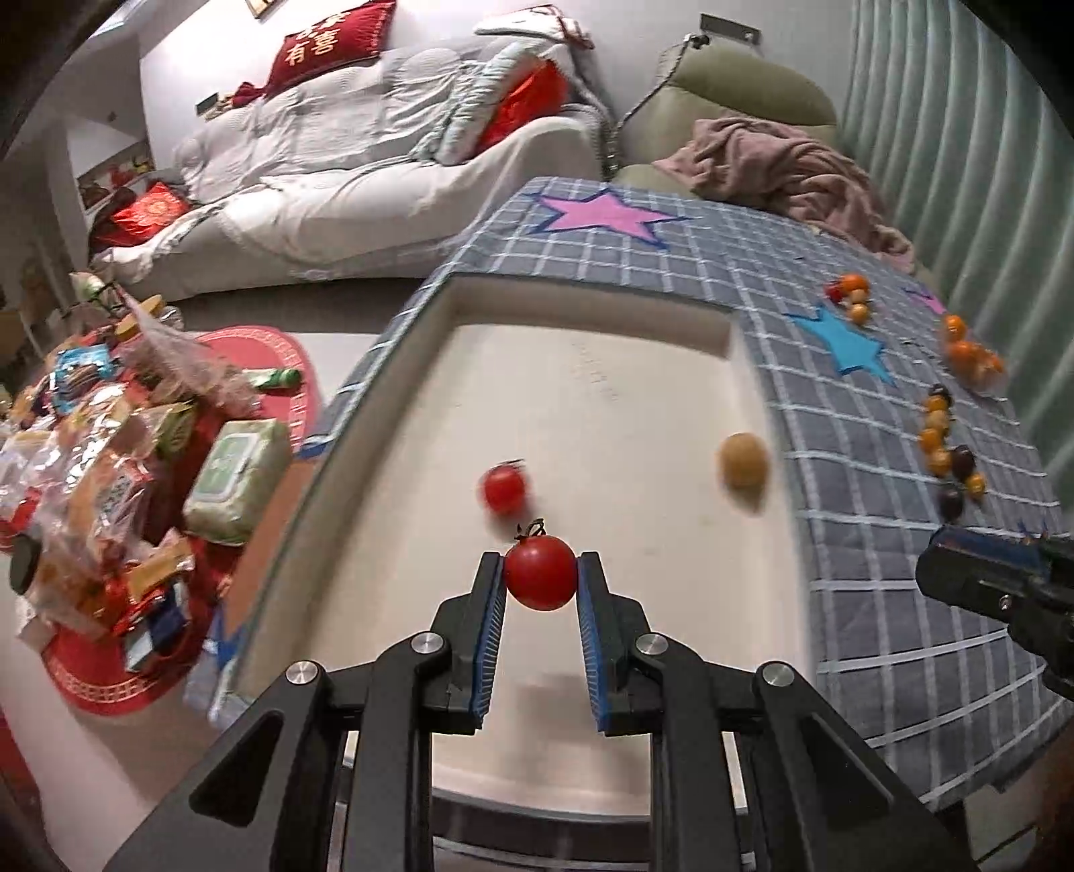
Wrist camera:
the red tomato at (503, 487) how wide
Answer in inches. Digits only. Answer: 0.7
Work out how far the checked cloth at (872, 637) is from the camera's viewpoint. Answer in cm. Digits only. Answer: 14.3
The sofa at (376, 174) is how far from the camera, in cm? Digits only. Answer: 93.9
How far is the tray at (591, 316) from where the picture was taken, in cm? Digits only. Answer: 27.8
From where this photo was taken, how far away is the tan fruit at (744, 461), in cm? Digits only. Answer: 18.6
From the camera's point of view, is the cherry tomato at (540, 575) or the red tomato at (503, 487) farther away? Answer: red tomato
